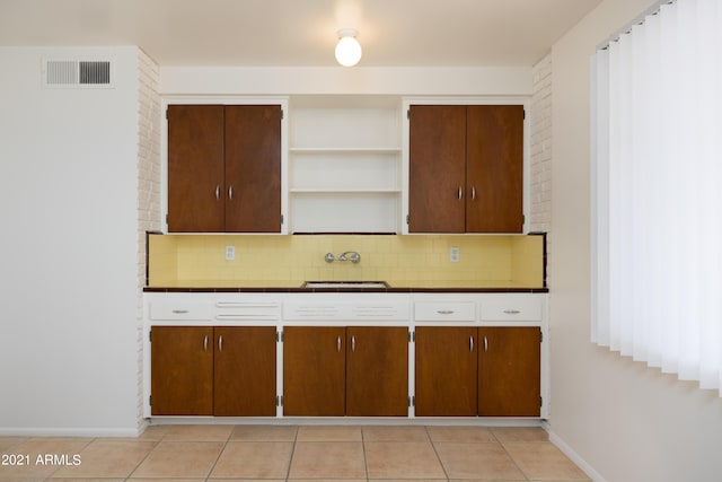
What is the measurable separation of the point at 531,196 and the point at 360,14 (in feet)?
5.94

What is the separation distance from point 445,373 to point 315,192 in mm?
1670

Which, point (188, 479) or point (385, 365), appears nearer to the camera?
point (188, 479)

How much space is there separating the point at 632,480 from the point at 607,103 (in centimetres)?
184

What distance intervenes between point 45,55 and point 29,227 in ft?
3.71

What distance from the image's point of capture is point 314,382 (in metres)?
3.64

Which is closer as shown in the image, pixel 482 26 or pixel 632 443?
pixel 632 443

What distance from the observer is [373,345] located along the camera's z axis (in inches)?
144

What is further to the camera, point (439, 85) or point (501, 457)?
point (439, 85)

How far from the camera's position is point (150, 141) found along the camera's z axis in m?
3.76

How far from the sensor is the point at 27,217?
3510 mm

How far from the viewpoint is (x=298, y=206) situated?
435 centimetres

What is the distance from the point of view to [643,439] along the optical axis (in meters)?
2.45

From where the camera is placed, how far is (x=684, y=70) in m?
2.12

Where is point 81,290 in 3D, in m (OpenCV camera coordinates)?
(-1.84, 0.33, 3.51)

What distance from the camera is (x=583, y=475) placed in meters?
2.96

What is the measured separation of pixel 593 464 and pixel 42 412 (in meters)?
3.40

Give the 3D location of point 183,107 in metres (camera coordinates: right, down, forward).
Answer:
(-1.31, -0.98, 3.93)

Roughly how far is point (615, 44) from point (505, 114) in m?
1.33

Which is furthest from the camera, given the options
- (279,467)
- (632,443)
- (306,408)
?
(306,408)

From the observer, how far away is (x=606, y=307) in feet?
8.88

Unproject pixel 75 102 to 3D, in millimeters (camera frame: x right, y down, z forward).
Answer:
(-1890, -917, 3531)

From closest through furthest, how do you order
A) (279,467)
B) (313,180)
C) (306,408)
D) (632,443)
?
(632,443), (279,467), (306,408), (313,180)
